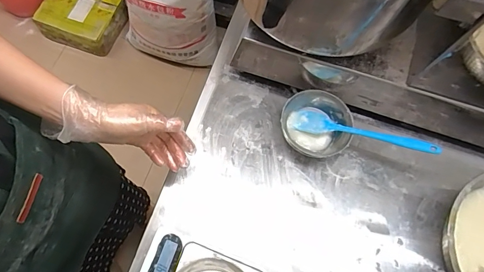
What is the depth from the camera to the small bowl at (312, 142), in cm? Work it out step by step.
Edge pixels: (280, 123), (353, 123)
Physical size across the view ≈ 12.3 cm
Size in the image = 353 - 280 = 73 px
Focal length ≈ 350 px
Distance from the camera = focal length × physical size / size in the image = 350 × 12.3 / 73 = 59.0 cm
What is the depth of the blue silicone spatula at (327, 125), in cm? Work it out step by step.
Edge pixels: (288, 116), (440, 147)
Physical size across the view ≈ 24.2 cm
Size in the image = √((440 - 288)² + (147 - 116)²) = 155 px
Distance from the camera = focal length × physical size / size in the image = 350 × 24.2 / 155 = 54.6 cm
